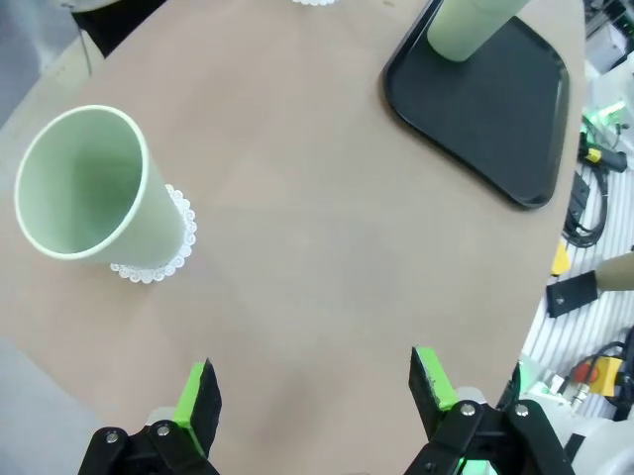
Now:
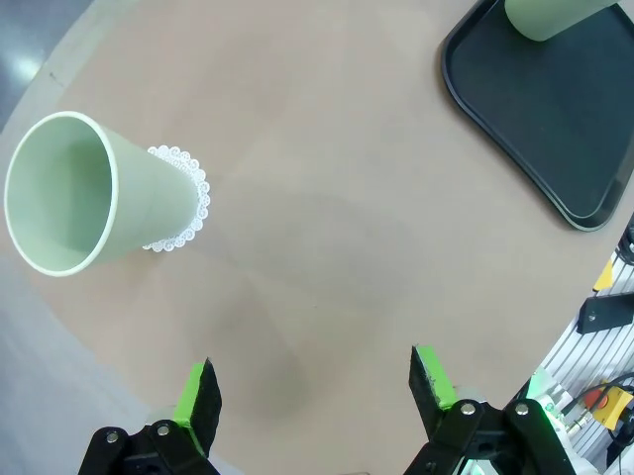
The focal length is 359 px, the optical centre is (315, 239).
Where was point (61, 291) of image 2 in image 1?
[45, 339]
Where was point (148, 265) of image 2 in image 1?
[139, 295]
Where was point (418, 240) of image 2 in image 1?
[392, 238]
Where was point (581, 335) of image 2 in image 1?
[555, 319]
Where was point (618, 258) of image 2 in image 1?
[569, 244]
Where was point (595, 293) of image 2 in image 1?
[556, 278]
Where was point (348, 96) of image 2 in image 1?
[310, 123]
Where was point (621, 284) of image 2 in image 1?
[578, 266]
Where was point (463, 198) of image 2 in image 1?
[422, 197]
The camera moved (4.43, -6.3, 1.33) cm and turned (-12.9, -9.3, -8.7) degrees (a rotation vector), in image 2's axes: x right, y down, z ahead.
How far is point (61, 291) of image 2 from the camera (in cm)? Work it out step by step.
Same point in image 1: (45, 339)
Lens distortion: too large to triangulate
Depth ≈ 31.5 cm
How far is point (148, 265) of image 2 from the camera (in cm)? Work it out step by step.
Same point in image 1: (139, 295)
Lens distortion: too large to triangulate
Depth ≈ 31.4 cm
